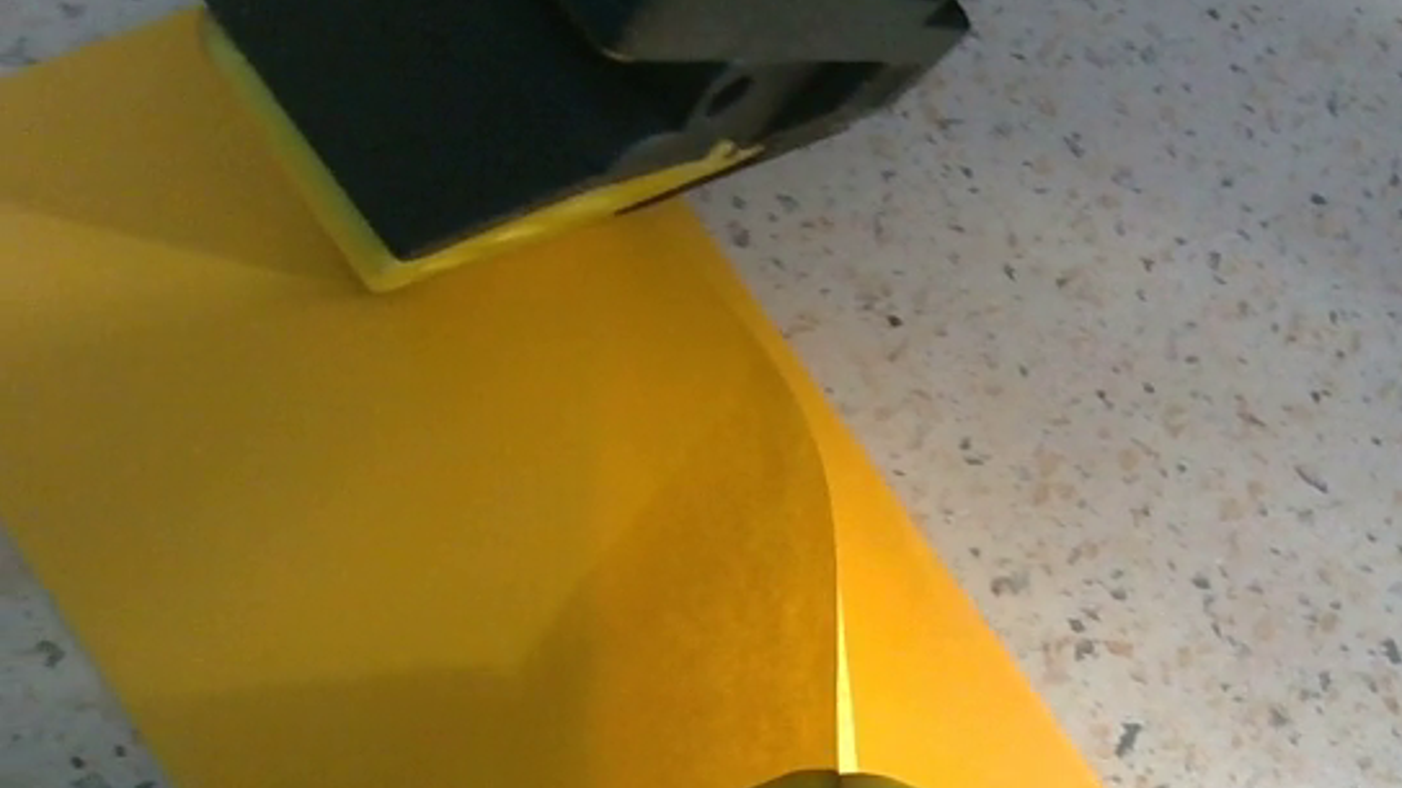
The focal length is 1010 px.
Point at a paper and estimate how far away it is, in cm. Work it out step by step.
Position in the image: (466, 574)
Edges: (173, 778), (781, 342)
Span in pixels = sqrt((781 - 173)^2 + (778 - 342)^2) = 748 px
Physical span: about 10.0 cm
Distance = focal length * physical span / span in pixels = 1010 * 10.0 / 748 = 13.5 cm
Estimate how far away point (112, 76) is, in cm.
14.5
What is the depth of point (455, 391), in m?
0.14
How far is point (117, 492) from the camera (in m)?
0.13
